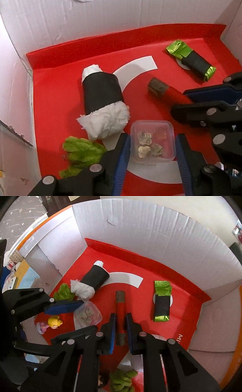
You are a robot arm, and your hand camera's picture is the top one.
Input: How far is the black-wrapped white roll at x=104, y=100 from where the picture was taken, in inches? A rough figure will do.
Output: 5 in
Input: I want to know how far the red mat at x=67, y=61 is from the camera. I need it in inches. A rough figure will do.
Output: 7 in
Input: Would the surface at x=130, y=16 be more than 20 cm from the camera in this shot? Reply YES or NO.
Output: NO
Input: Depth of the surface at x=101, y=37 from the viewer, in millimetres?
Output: 157 mm
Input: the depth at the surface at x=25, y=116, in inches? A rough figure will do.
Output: 5 in
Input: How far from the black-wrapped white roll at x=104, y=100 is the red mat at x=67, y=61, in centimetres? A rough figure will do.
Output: 7 cm
